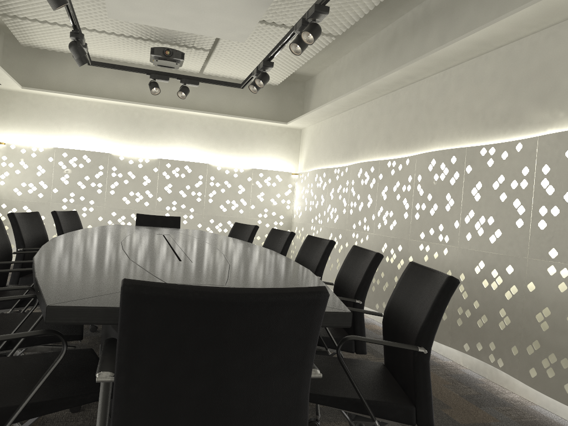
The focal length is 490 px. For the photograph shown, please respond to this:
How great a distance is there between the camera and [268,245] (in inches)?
148

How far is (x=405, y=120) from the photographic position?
13.4 ft

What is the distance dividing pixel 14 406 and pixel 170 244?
1.65 metres

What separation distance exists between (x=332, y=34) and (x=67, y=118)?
11.2 ft

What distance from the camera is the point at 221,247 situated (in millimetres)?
2866

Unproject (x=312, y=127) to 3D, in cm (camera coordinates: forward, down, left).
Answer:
(635, -110, -36)

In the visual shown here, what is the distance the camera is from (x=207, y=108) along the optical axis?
20.9 ft

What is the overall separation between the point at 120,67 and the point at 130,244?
2.55 m

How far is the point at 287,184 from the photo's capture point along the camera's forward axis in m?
6.57

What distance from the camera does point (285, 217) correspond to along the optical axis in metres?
6.60

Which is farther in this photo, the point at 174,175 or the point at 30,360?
the point at 174,175

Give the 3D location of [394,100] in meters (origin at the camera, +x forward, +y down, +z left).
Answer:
(4.30, -0.98, -0.97)

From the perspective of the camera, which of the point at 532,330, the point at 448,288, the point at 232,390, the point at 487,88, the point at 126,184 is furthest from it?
the point at 126,184

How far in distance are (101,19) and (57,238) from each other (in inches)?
106

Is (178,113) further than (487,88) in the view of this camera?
Yes

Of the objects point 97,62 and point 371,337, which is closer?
point 371,337

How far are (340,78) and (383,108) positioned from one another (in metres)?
1.24

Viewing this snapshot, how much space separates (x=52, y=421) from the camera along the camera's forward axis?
194cm

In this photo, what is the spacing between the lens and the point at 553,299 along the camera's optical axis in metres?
2.45

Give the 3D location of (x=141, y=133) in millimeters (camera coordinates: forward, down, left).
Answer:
(6163, -990, 1783)

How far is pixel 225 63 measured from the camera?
18.2 feet

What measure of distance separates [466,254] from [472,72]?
1.23 m

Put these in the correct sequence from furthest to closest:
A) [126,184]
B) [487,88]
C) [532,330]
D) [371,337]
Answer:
[126,184] → [371,337] → [487,88] → [532,330]
